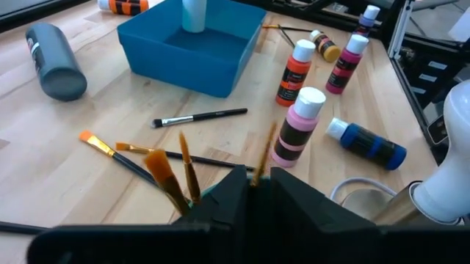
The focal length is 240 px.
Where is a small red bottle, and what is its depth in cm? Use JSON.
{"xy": [351, 53], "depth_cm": 38.2}
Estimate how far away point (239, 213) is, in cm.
7.2
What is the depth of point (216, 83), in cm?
34.9
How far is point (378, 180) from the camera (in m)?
0.30
